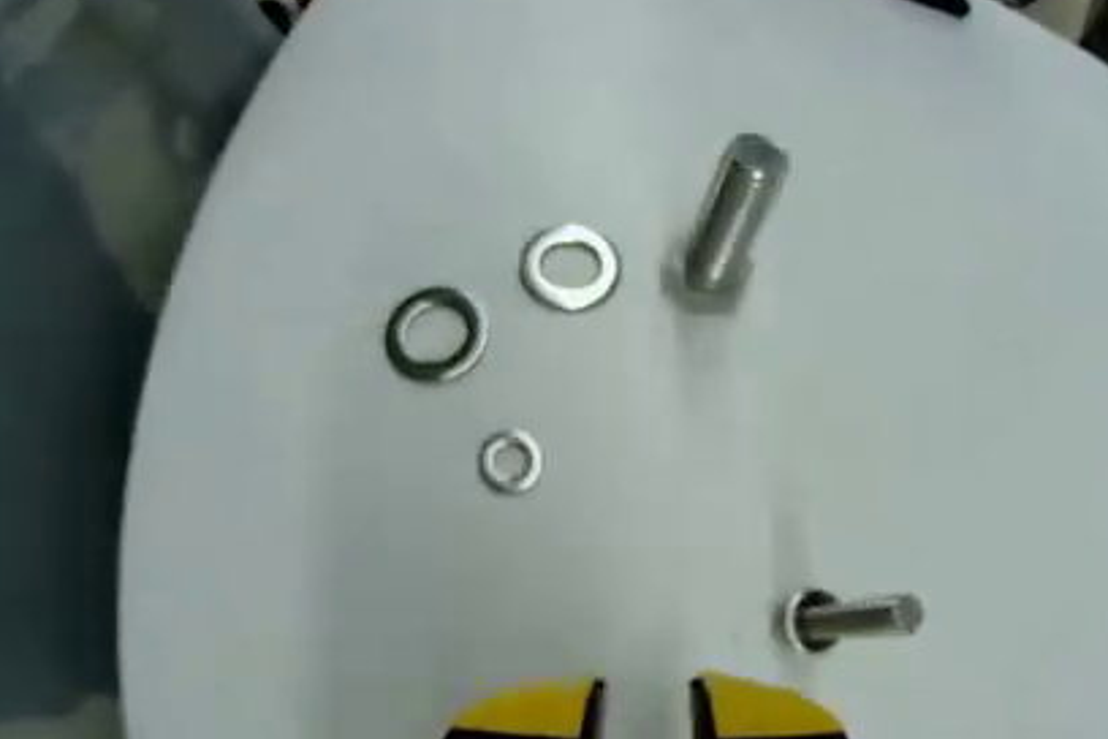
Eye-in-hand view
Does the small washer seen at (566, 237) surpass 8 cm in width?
no
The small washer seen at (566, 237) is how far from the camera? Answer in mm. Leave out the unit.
201
